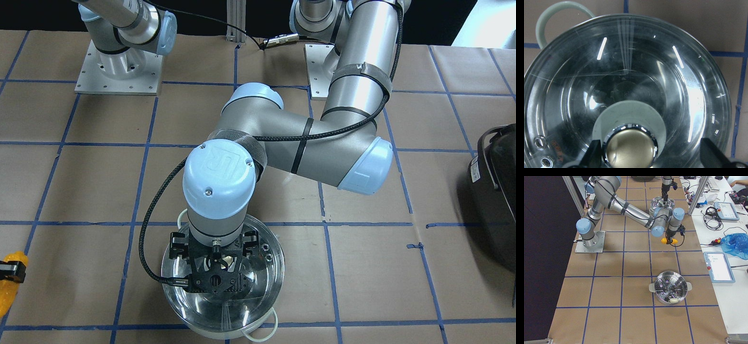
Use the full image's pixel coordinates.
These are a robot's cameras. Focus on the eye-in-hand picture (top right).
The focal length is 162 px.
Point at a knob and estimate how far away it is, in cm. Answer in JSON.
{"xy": [631, 148], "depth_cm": 12.7}
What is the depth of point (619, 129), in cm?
12.9
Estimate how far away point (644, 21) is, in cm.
17.7
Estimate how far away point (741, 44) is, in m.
0.316
